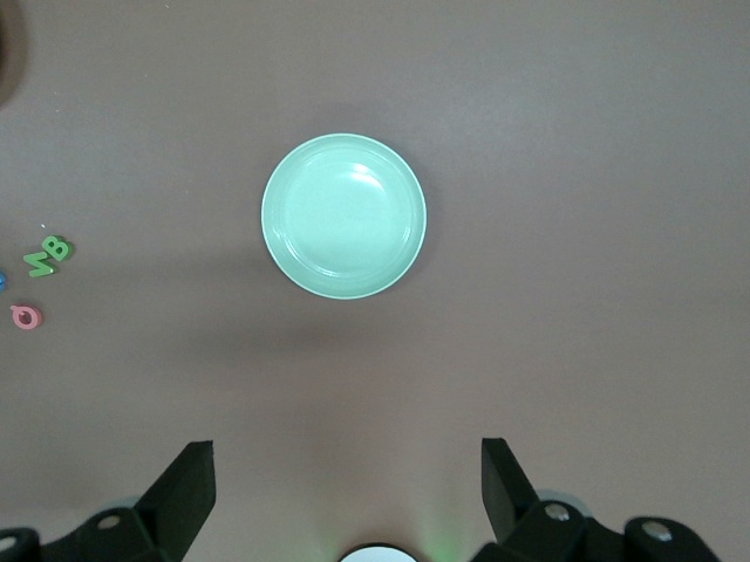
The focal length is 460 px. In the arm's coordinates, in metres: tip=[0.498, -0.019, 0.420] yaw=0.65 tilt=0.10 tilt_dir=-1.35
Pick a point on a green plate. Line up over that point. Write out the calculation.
Green plate: at (345, 211)
Spot straight below the gripper: (379, 262)
Offset right in the image: about -0.042 m
Offset up in the image: about 0.064 m
Image right, in the arm's axes = (cos(yaw), sin(yaw)) = (cos(0.65), sin(0.65)) = (0.796, 0.605)
Image up, in the arm's axes = (-sin(yaw), cos(yaw)) = (-0.605, 0.796)
Move = offset right * image right + offset up * image up = -0.042 * (0.796, 0.605) + 0.064 * (-0.605, 0.796) = (-0.072, 0.026) m
Goal = tip + move = (0.498, -0.019) + (-0.072, 0.026) = (0.426, 0.007) m
Distance to move = sqrt((-0.072)^2 + 0.026^2) = 0.077 m
Lined up to begin with (within 0.02 m)? 0.077 >= 0.02, so no
